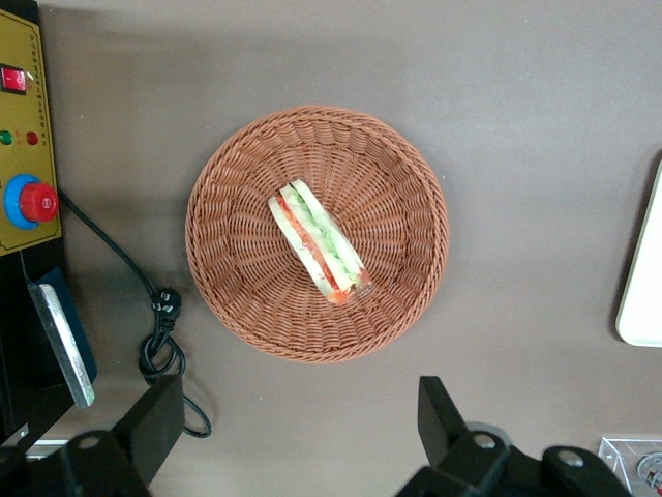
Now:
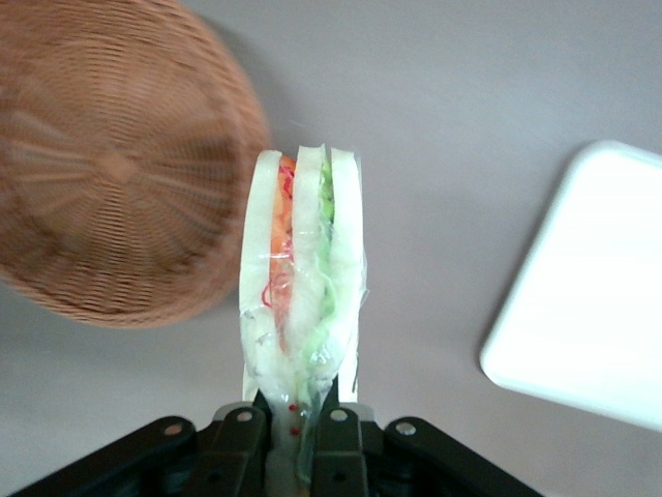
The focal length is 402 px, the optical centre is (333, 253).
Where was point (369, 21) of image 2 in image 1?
[489, 95]
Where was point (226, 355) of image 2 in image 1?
[409, 368]
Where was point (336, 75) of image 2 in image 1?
[471, 137]
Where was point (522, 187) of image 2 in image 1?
[624, 185]
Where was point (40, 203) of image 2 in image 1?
[264, 278]
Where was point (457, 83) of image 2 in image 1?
[560, 122]
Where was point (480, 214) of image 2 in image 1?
[594, 213]
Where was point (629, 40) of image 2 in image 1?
out of view
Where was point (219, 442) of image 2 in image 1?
on the gripper
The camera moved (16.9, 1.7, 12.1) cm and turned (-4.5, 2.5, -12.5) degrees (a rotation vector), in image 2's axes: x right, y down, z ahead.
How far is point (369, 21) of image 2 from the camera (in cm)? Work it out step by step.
Match in image 1: (489, 95)
Lens distortion: small
Corrected for the turn = (489, 95) rotated by (4.5, -2.5, 12.5) degrees = (508, 98)
Shift in x = 508 - 369 = 139 px
Pixels from centre = 508 - 333 = 175 px
Depth = (focal length * move right - pixels from centre * move ahead) / shift = (402 * 16.9 - 175 * 12.1) / 139 = (6793.8 - 2117.5) / 139 = 4676.3 / 139 = 33.6 cm
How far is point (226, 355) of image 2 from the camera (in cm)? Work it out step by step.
Match in image 1: (409, 368)
Lens distortion: small
Corrected for the turn = (409, 368) rotated by (4.5, -2.5, 12.5) degrees = (367, 346)
Shift in x = 367 - 226 = 141 px
Pixels from centre = 367 - 333 = 34 px
Depth = (focal length * move right - pixels from centre * move ahead) / shift = (402 * 16.9 - 34 * 12.1) / 141 = (6793.8 - 411.4) / 141 = 6382.4 / 141 = 45.3 cm
